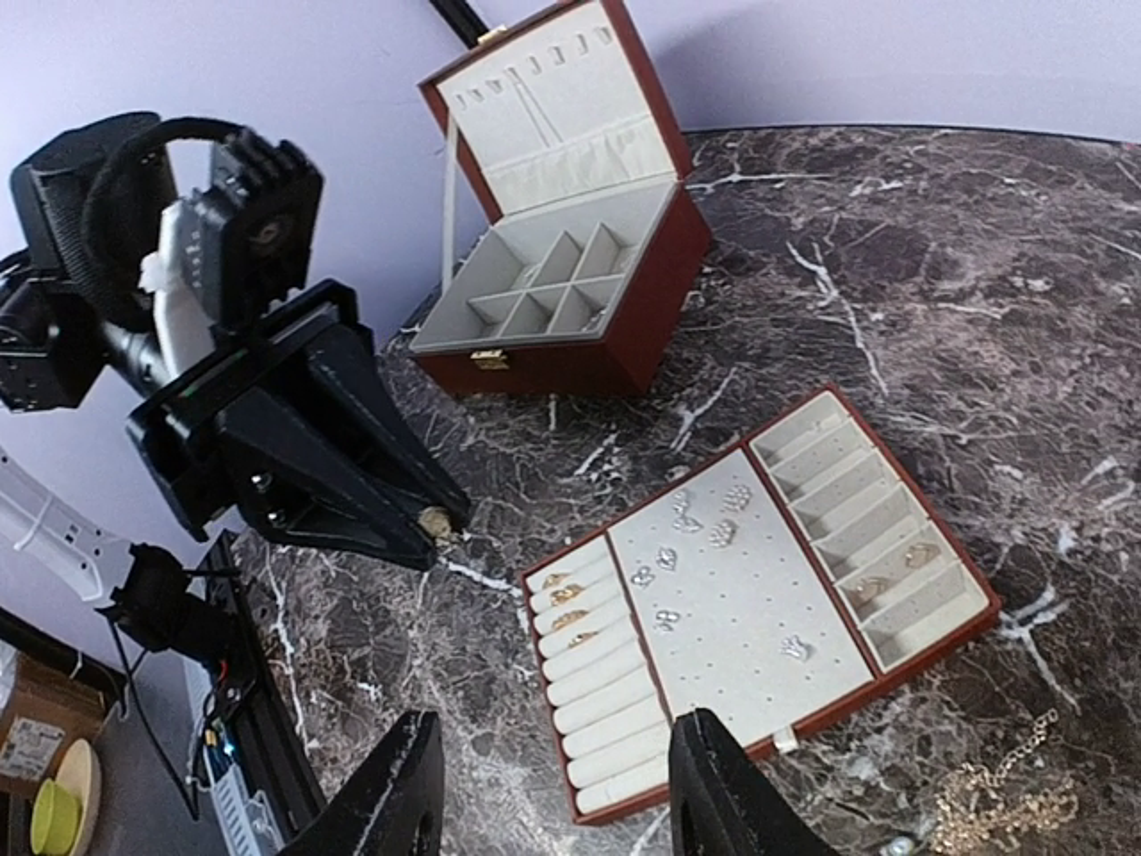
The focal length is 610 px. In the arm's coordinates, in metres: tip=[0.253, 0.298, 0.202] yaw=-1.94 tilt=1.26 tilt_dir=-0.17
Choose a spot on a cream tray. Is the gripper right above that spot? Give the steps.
Cream tray: at (790, 580)
Spot straight below the gripper: (798, 811)
Offset right in the picture ≈ 0.020 m
Offset up in the picture ≈ 0.102 m
Picture right, in the arm's axes = (cos(yaw), sin(yaw)) = (cos(-1.94), sin(-1.94)) = (-0.361, -0.933)
Picture up, in the arm's axes = (-sin(yaw), cos(yaw)) = (0.933, -0.361)
Move = offset right · picture right + offset up · picture up = 0.020 · (-0.361, -0.933) + 0.102 · (0.933, -0.361) = (0.088, -0.055) m
New position = tip + move = (0.253, 0.298) + (0.088, -0.055) = (0.341, 0.243) m
Distance to move = √(0.088² + (-0.055)²) = 0.104 m
Lined up (within 0.02 m)? 0.104 ≥ 0.02, so no
